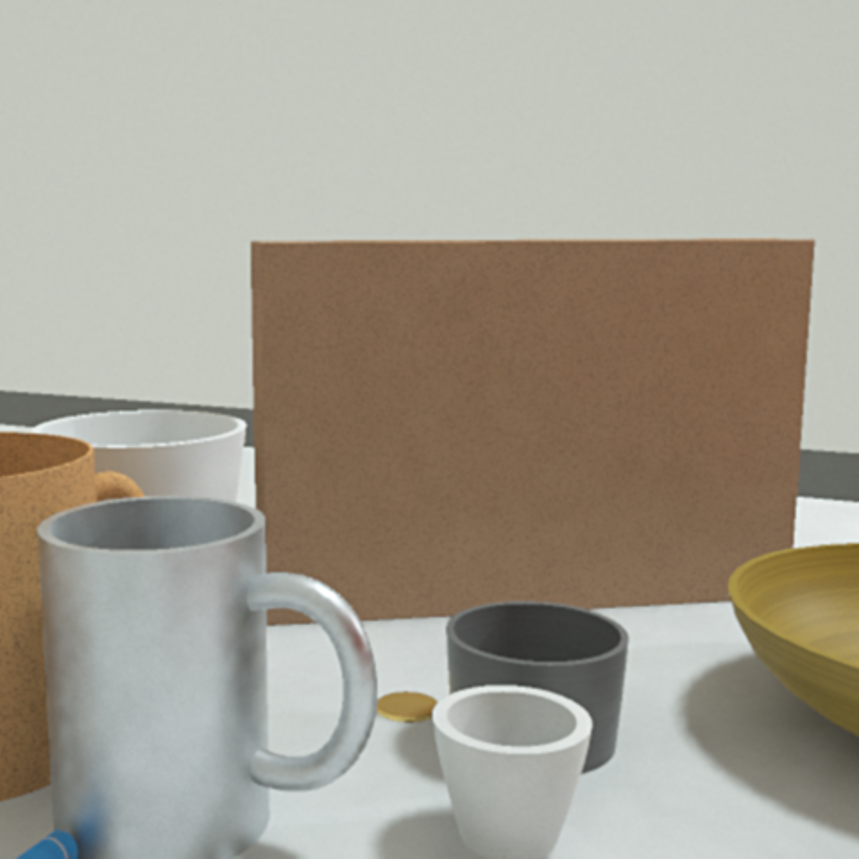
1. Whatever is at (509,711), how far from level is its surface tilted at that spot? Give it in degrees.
81
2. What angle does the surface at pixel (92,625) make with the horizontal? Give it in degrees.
90
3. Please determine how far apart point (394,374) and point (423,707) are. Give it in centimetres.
15.2
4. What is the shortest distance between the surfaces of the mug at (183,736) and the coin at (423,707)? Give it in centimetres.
6.7
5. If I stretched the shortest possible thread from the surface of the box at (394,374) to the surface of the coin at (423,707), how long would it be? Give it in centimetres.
8.5
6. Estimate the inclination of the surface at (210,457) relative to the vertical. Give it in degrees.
8
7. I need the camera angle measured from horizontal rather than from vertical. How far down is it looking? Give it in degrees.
10
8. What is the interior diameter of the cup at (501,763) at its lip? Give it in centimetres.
3.8
